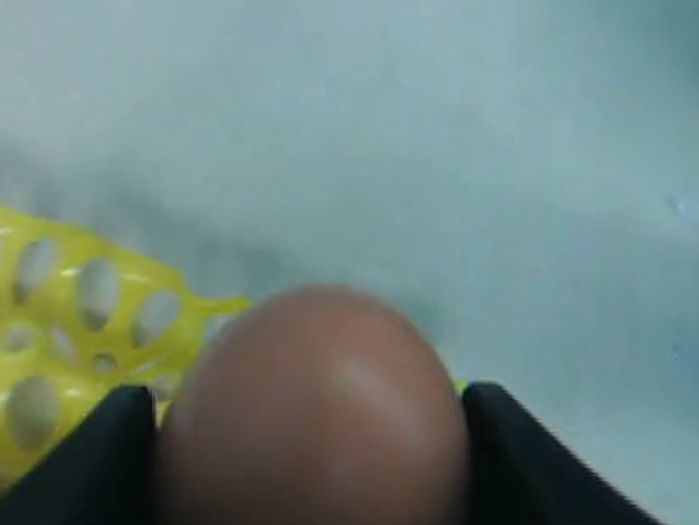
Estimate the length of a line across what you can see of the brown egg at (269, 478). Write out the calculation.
True span ~ 4.0 cm
Edge pixels: (156, 478), (468, 478)
Apparent span = 468 - 156 = 312 px
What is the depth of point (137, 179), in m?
0.372
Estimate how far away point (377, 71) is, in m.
0.459
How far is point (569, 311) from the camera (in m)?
0.395
